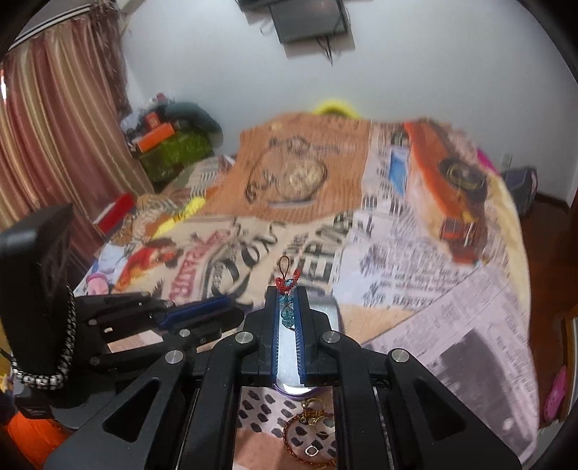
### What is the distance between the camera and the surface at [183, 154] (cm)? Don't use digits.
One hundred forty-three centimetres

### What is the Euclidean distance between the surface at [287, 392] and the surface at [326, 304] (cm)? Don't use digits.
Nine centimetres

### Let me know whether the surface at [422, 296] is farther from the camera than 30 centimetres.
No

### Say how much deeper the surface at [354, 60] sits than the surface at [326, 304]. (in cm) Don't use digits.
Sixty-nine centimetres

